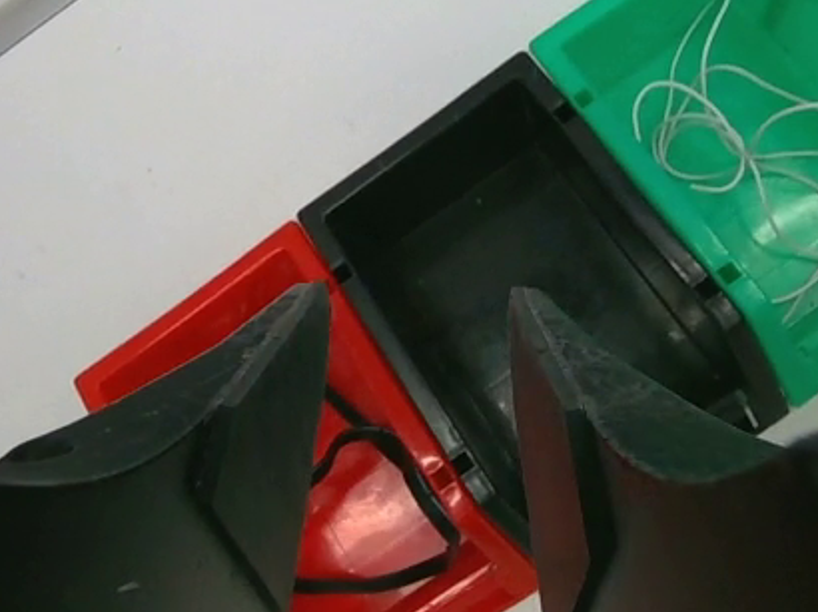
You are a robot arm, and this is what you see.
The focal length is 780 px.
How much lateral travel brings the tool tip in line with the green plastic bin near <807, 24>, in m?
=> 0.163 metres to the right
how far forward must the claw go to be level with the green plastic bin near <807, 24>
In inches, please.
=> ~7.6 inches
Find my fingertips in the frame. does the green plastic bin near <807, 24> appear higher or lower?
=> higher
